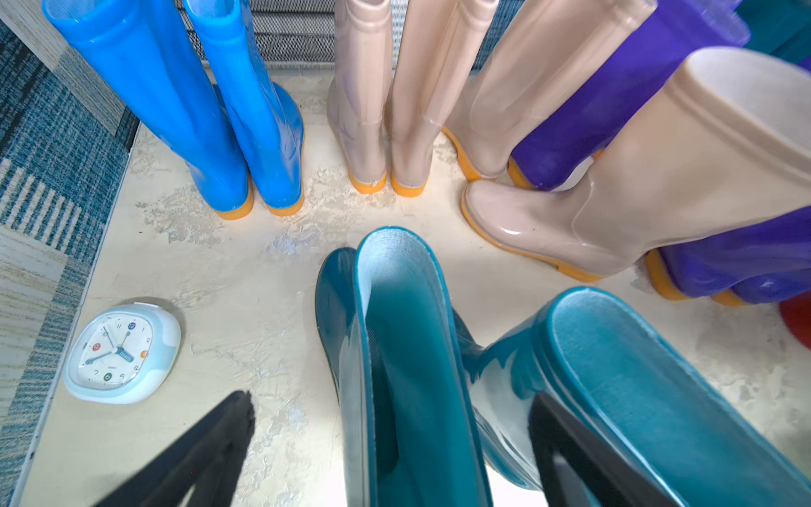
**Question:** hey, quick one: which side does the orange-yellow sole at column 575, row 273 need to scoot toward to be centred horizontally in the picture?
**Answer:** Left.

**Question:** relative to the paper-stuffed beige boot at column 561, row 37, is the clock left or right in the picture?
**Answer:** Left.

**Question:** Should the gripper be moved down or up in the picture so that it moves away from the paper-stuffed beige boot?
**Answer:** Down.

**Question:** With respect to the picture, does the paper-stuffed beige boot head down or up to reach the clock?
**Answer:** Down.

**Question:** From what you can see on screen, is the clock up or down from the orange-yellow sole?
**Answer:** Down.

